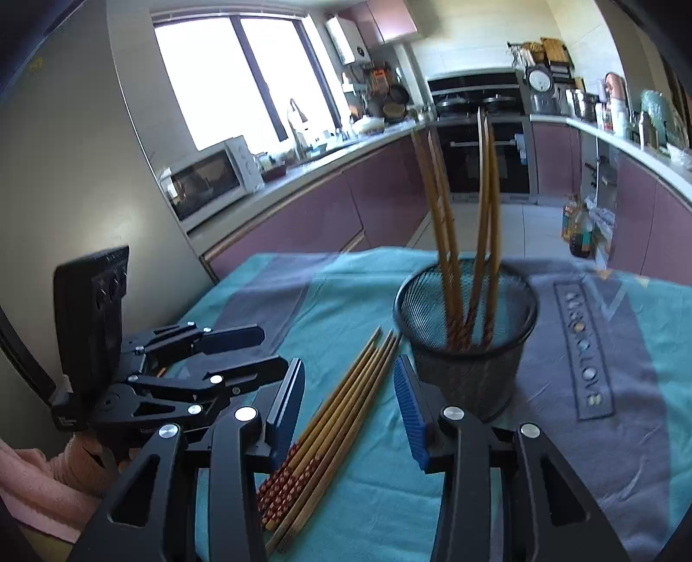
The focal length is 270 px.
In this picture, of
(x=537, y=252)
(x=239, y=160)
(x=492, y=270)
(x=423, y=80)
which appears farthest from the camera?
(x=423, y=80)

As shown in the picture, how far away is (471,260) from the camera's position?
169 millimetres

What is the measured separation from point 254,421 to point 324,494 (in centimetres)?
13.8

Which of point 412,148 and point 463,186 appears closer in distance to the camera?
point 412,148

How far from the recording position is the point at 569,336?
18.1cm

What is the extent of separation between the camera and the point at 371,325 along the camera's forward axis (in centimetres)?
28.9

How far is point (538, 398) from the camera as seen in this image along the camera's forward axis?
158mm

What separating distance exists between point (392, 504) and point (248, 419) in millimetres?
138

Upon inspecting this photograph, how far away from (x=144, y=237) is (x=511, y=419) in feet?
2.098

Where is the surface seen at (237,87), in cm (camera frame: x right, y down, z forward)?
(-69.9, -134.2, 117.6)

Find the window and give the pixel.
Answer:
[242, 82]

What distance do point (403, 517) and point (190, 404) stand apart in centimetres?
15.1

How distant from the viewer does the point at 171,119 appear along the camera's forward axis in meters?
0.832

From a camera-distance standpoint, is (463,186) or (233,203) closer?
(233,203)

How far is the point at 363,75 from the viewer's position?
6.091 feet

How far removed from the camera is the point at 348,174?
1089mm

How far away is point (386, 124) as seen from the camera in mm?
2080

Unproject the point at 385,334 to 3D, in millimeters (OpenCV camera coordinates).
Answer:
(39, 36, 272)
